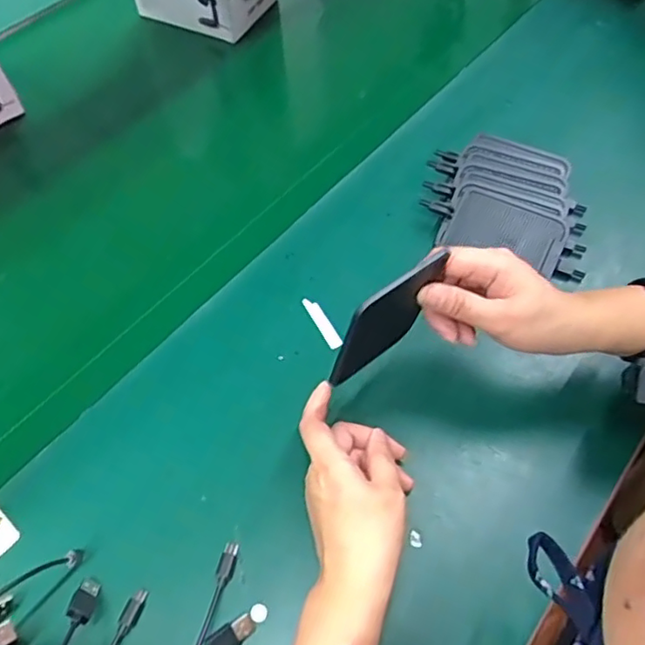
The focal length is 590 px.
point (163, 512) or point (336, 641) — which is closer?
point (336, 641)

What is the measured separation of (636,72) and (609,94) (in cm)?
4.5

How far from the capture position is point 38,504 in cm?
42.2

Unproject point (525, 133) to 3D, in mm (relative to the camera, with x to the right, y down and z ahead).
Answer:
(225, -209, 649)

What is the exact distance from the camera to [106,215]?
0.750 meters

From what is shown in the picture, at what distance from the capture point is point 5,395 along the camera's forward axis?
0.710 m

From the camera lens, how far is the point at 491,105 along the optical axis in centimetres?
64.9

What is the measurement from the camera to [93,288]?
74.4cm

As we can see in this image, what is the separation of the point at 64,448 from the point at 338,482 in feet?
0.724

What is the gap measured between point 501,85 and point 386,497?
509mm

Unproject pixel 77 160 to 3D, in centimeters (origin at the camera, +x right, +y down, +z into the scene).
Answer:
(-30.2, -19.9, 72.0)

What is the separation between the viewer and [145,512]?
41.9cm

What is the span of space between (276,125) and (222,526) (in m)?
0.592

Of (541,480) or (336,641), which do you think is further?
(541,480)

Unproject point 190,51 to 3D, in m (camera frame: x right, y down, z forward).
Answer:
(-0.170, -0.348, 0.753)

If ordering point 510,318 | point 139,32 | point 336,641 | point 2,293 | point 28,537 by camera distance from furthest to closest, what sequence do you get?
point 139,32
point 2,293
point 28,537
point 510,318
point 336,641

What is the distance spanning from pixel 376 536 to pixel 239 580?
10.9 cm

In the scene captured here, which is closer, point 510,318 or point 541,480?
point 510,318

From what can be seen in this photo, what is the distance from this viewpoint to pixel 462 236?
535 mm

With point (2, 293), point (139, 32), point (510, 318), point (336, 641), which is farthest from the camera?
point (139, 32)

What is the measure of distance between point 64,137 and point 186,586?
0.550 m

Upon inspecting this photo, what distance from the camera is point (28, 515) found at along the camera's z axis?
41.8cm

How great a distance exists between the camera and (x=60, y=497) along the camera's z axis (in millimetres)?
425
